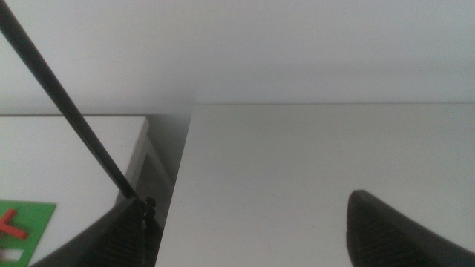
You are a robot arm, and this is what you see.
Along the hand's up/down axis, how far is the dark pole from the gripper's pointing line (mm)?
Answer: Up: 46 mm
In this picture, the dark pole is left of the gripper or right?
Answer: Left
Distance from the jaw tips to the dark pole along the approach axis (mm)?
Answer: 249 mm
